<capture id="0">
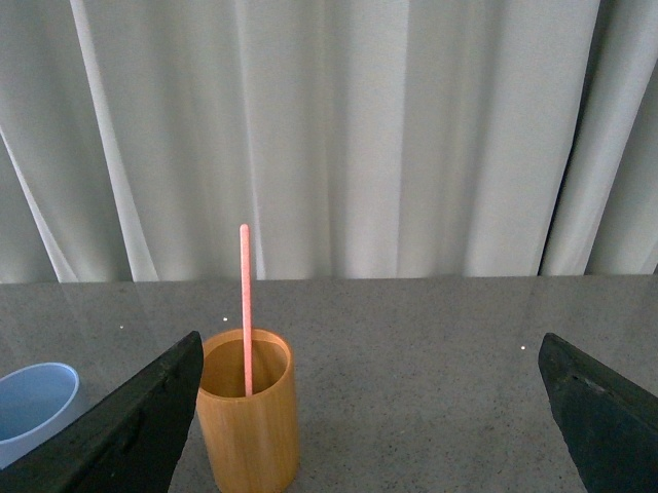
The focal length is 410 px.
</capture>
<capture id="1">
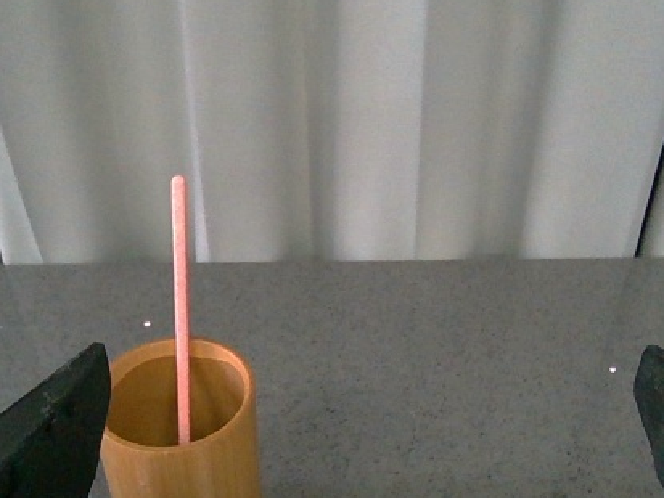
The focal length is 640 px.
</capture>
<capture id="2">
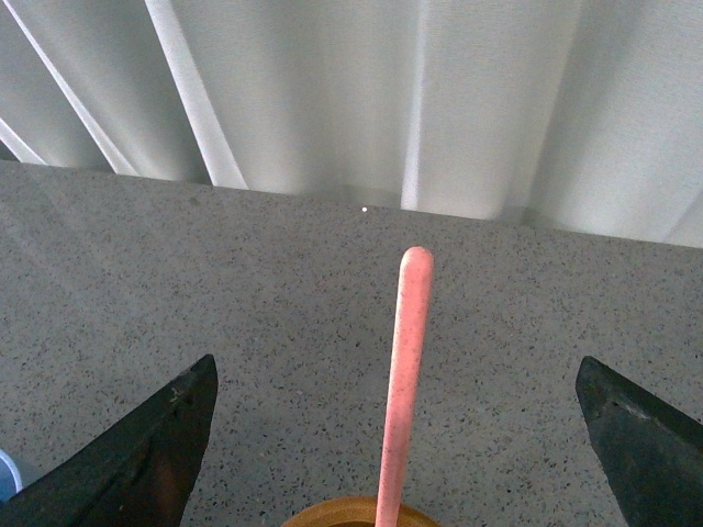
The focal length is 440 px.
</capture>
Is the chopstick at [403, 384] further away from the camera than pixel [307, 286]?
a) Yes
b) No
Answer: b) No
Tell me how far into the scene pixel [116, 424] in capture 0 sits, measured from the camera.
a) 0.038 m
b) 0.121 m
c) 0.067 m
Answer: c) 0.067 m
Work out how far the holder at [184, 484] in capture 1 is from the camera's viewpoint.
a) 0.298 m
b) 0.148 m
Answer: a) 0.298 m
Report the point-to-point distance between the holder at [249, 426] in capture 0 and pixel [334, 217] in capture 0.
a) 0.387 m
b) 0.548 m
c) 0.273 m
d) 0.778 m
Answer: a) 0.387 m
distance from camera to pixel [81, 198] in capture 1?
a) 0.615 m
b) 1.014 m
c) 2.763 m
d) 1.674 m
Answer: a) 0.615 m
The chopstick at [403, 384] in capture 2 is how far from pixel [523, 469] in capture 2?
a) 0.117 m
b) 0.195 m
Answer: b) 0.195 m
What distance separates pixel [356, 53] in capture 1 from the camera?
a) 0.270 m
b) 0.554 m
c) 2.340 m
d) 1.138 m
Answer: b) 0.554 m
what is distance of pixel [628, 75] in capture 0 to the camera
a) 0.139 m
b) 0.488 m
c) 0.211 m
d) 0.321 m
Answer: b) 0.488 m
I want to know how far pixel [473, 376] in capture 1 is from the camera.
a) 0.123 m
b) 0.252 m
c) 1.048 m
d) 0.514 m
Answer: d) 0.514 m
